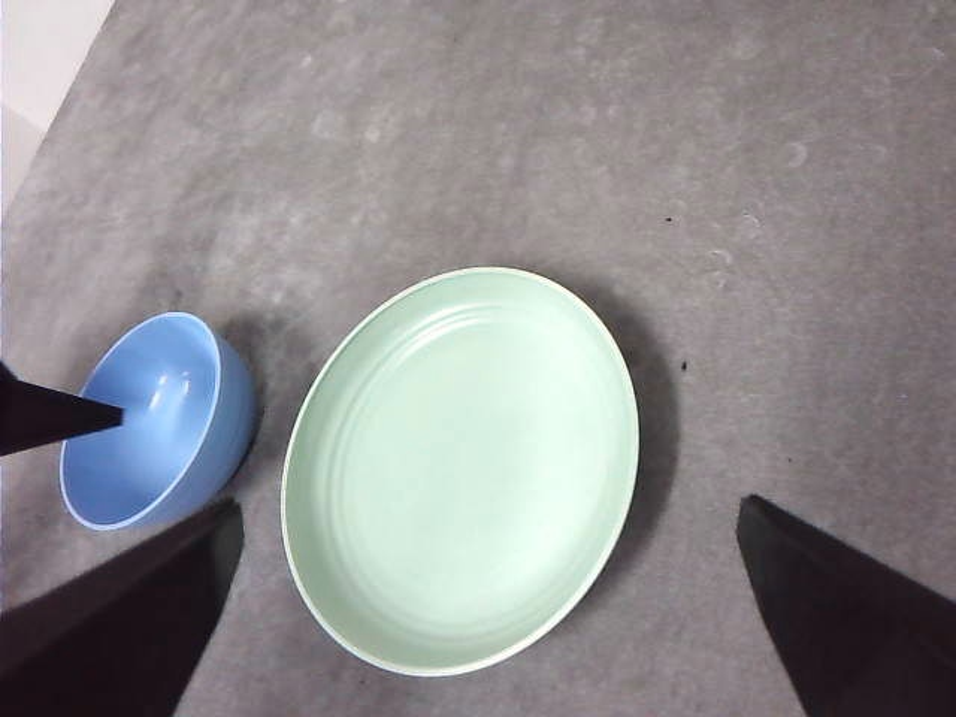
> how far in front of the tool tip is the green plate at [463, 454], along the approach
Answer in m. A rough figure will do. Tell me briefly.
0.20 metres more.
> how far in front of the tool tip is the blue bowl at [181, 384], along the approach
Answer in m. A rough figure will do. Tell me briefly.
0.32 metres more.
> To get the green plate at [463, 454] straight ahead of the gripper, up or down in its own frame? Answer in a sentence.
It's down in the gripper's frame.
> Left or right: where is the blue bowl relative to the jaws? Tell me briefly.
My answer: left.
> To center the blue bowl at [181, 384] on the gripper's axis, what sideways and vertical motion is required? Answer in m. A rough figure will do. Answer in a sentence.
It's 0.21 metres left and 0.11 metres down in the gripper's frame.
